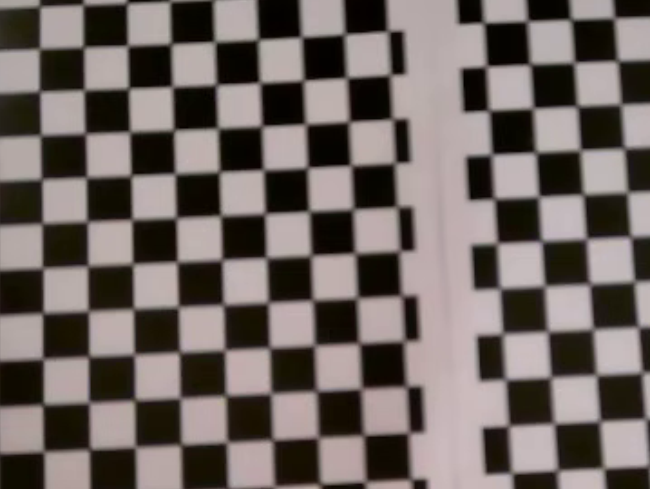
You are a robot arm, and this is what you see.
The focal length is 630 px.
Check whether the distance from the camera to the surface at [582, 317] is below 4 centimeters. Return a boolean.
False

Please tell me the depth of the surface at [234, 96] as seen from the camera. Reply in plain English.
That's 10.6 centimeters.

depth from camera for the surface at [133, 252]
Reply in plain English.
Roughly 10.4 centimeters from the viewpoint.

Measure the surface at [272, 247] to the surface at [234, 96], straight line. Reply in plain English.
Around 2.5 centimeters.

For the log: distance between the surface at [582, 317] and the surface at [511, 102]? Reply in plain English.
Close to 3.7 centimeters.

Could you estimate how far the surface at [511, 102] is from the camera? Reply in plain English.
Somewhere near 10.3 centimeters.

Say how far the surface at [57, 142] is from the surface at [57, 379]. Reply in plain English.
Estimated: 3.8 centimeters.

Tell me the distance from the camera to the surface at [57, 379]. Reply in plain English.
It's roughly 10.2 centimeters from the lens.

